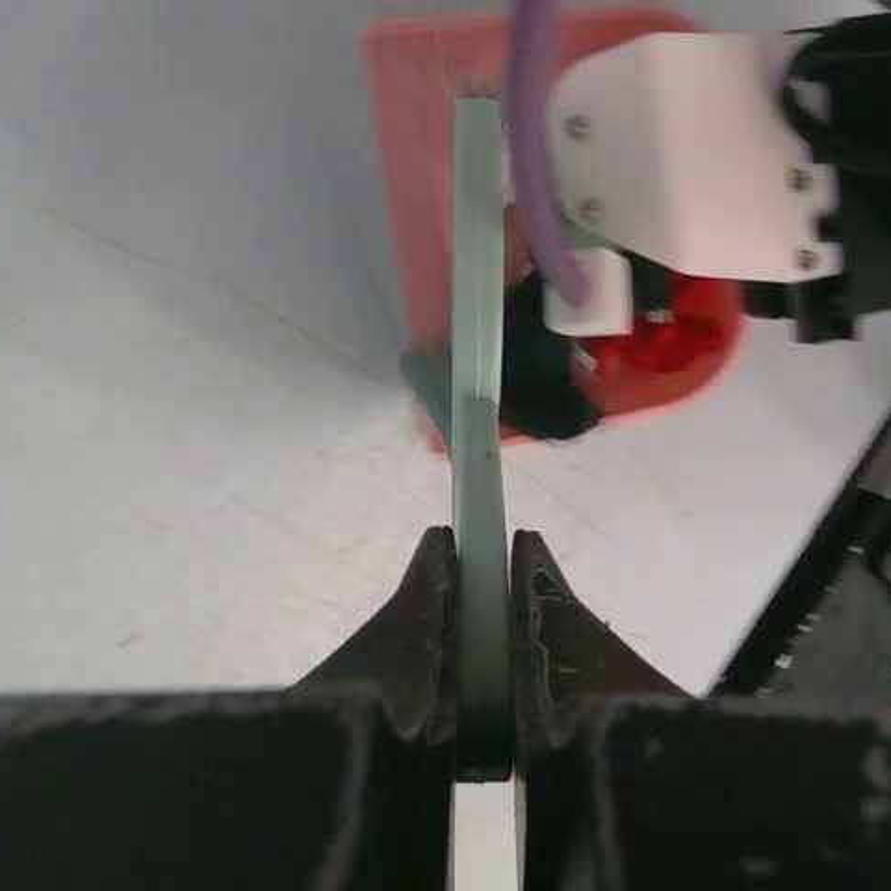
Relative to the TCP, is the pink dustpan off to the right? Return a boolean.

False

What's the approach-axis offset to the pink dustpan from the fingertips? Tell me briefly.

172 mm.

